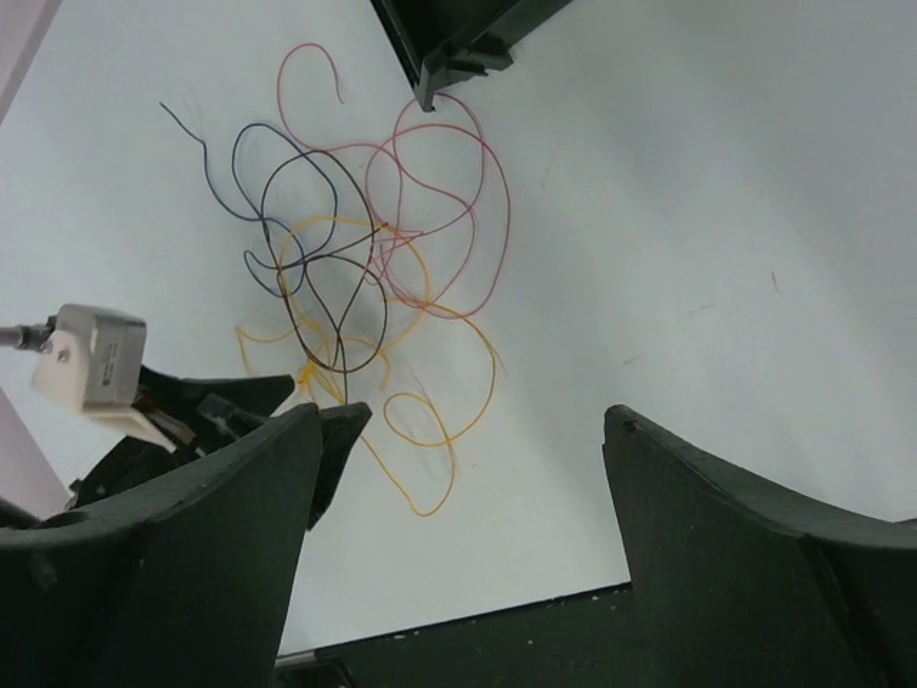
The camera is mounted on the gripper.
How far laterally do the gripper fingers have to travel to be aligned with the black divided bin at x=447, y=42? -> left by 0.3 inches
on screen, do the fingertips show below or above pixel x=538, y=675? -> above
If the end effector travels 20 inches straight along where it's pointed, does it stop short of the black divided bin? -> no
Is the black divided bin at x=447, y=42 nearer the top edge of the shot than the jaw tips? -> yes
